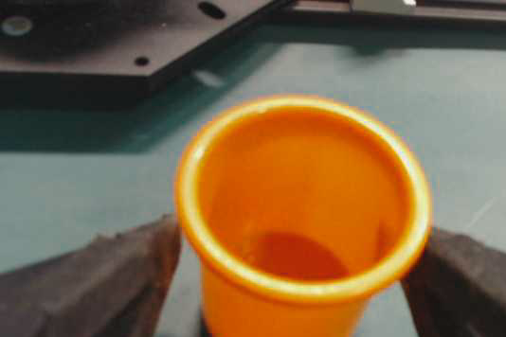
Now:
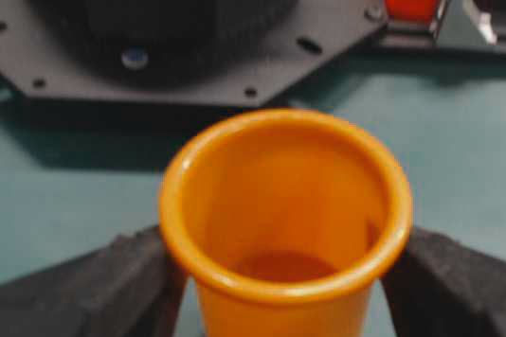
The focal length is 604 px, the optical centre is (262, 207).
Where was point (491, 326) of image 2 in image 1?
on the gripper
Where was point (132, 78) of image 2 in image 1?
[11, 47]
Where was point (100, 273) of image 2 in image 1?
on the gripper
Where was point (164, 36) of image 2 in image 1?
[49, 1]
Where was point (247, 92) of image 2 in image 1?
[140, 61]
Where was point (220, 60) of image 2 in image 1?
[111, 26]
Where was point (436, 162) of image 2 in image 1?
hidden
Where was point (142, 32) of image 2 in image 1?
out of view
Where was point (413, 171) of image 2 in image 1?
hidden
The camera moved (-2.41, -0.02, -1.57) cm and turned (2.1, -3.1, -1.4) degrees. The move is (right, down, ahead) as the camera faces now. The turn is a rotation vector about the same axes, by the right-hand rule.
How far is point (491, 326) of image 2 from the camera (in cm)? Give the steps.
In image 1: it moves with the camera, so can't triangulate
Depth by eye ≈ 9.5 cm
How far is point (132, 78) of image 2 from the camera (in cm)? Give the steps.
In image 1: (11, 47)
Lens distortion: small
With the camera's turn undone = (11, 47) rotated by (-2.1, 3.1, 1.4) degrees = (54, 68)
Disparity in x = 54 − 132 = -78 px
Pixels from centre = 54 − 262 = -208 px
Depth = (focal length × move right − pixels from centre × move ahead) ÷ disparity = (604 × (-2.41) − (-208) × (-1.57)) ÷ (-78) = (-1455.64 − 326.56) ÷ (-78) = -1782.2 ÷ (-78) = 22.8 cm
